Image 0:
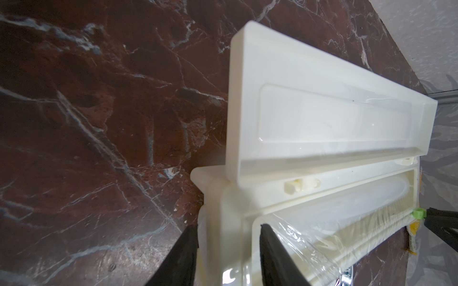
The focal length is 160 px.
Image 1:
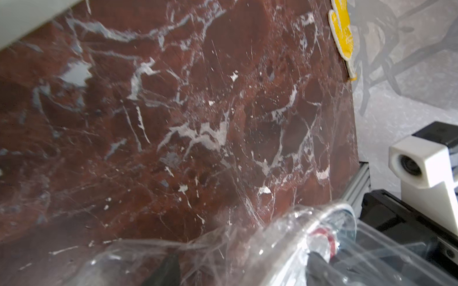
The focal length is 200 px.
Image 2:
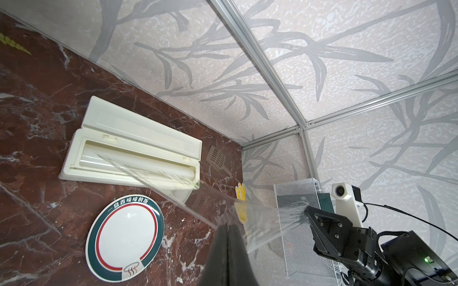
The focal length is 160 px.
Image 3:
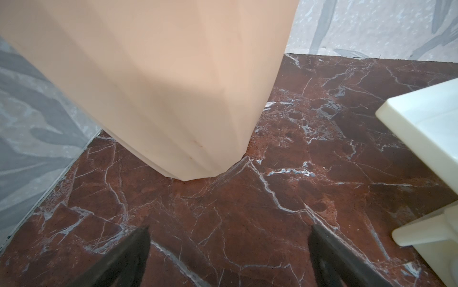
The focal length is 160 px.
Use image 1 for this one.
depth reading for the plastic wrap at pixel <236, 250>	0.25 meters
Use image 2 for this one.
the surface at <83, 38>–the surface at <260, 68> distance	0.48 meters
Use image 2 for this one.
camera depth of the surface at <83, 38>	0.42 meters
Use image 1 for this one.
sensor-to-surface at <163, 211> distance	0.20 meters
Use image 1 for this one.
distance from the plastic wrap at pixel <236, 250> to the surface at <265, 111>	0.19 meters
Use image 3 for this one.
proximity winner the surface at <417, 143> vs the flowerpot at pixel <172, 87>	the flowerpot at pixel <172, 87>
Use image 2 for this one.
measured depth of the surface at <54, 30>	0.40 meters
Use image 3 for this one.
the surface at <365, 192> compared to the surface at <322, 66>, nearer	the surface at <365, 192>
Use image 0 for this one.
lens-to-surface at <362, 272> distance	0.34 meters
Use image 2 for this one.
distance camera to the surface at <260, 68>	0.48 meters
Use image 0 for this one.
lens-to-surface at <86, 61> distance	0.11 meters
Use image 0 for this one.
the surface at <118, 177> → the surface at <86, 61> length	0.08 meters
